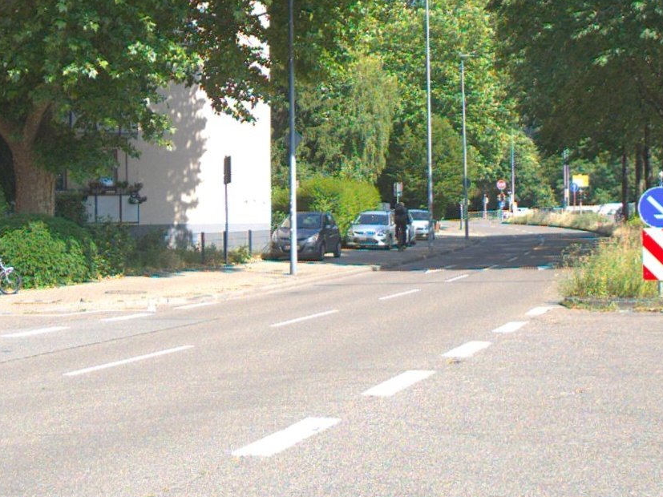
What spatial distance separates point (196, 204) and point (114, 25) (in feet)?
59.2

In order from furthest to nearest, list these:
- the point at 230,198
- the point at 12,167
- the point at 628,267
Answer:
the point at 230,198 > the point at 12,167 > the point at 628,267

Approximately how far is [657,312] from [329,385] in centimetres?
866

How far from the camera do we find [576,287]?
21.3m

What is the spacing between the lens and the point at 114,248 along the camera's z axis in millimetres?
29940

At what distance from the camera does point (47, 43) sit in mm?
23648

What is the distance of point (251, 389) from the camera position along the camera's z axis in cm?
1123

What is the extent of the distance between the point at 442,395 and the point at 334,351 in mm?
3690

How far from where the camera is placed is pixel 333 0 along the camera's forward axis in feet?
110

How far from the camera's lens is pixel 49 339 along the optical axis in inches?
645

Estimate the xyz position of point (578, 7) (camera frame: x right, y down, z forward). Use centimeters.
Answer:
(623, -585, 3373)

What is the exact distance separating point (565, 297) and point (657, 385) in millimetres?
11015

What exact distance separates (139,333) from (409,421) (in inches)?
337

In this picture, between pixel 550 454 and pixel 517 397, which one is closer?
pixel 550 454

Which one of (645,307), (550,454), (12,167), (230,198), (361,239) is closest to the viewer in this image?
(550,454)

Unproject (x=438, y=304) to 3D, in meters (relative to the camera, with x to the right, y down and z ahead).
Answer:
(1.71, 0.86, 21.46)

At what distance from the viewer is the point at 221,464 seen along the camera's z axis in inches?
307

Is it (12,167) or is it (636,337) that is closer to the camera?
(636,337)

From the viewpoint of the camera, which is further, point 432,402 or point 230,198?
point 230,198

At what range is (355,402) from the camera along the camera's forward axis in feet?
33.7

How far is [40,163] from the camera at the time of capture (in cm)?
2875

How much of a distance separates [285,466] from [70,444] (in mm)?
1662

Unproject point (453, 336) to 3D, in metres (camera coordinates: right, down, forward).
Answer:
(1.43, 0.98, 15.73)
